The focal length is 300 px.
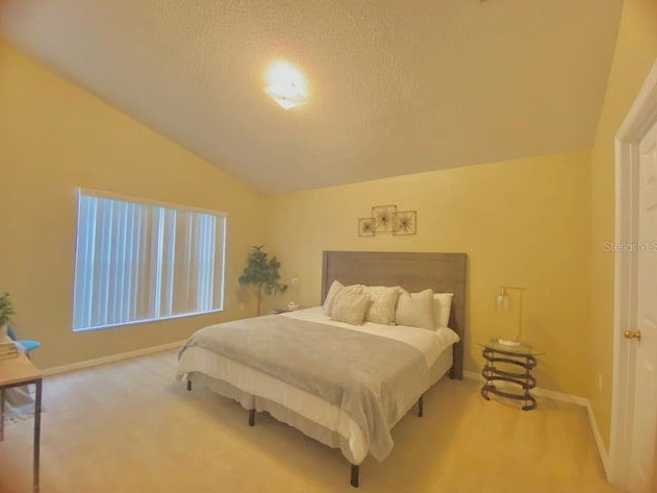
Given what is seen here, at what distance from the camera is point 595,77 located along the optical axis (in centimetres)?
214

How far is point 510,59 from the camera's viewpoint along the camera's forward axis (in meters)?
2.13

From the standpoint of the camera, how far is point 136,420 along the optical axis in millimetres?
2316

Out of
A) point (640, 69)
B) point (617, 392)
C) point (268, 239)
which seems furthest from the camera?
point (268, 239)

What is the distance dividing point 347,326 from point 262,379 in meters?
1.11

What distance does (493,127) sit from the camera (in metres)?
2.82

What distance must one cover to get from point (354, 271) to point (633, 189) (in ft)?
9.66

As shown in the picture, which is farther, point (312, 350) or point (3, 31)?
point (3, 31)

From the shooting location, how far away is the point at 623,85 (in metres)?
1.73

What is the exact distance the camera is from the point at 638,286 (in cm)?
169

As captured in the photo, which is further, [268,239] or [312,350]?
[268,239]

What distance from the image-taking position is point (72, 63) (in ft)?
9.86

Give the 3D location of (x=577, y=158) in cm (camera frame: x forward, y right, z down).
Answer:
(285, 237, -83)

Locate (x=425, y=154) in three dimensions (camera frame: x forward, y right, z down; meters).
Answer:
(3.41, 1.10, -1.04)

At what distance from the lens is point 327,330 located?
2795mm

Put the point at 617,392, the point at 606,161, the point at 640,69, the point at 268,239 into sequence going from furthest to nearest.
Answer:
the point at 268,239
the point at 606,161
the point at 617,392
the point at 640,69

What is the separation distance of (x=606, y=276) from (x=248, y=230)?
4604 mm

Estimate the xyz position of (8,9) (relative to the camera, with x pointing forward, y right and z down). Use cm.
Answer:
(256, -273, -202)

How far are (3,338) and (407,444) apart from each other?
9.08ft

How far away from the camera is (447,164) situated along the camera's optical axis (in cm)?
349

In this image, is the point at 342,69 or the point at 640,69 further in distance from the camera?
the point at 342,69

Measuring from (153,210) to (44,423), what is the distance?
254 cm

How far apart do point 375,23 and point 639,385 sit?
2.70 m
